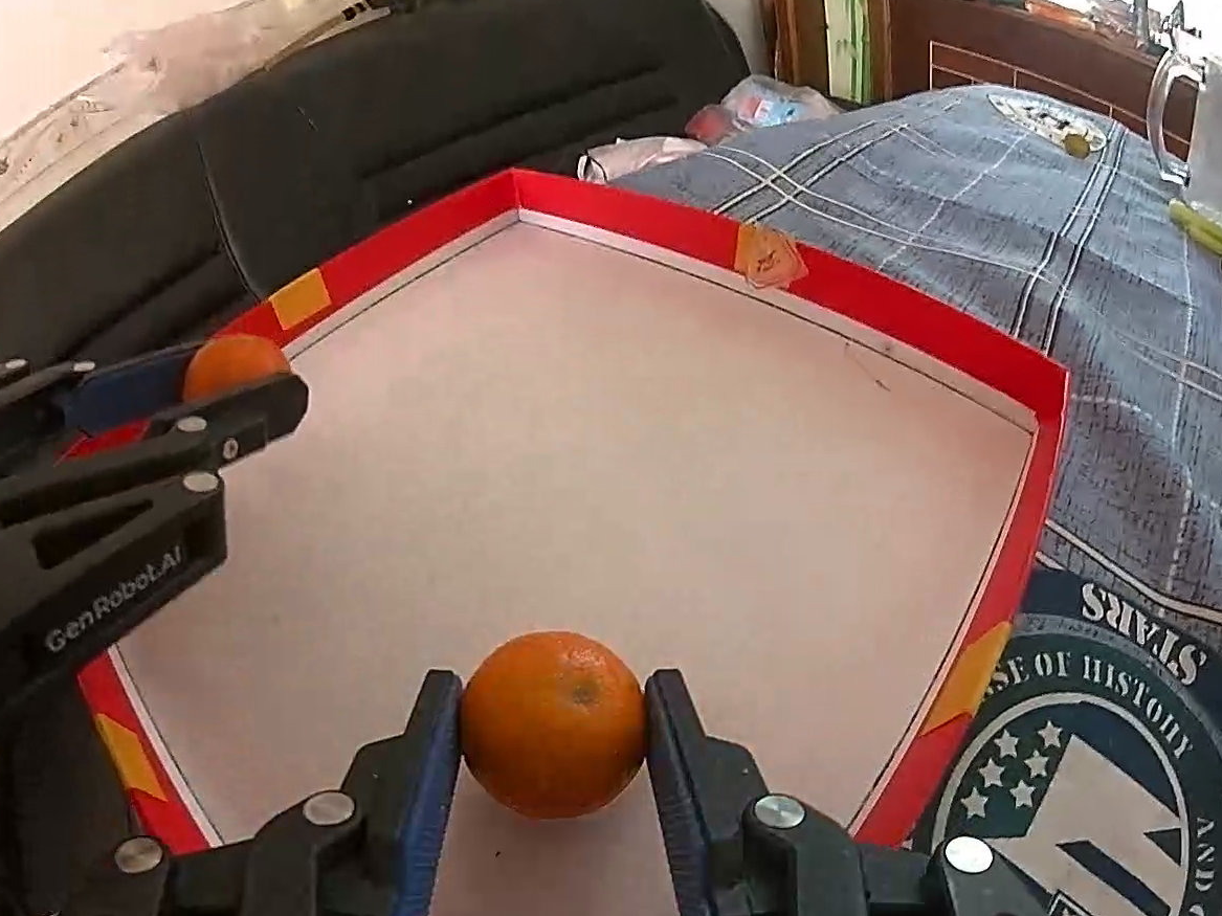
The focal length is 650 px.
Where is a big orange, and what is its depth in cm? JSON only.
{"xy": [553, 710], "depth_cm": 10.4}
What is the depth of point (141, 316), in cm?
70.7
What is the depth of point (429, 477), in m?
0.192
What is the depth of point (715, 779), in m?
0.084
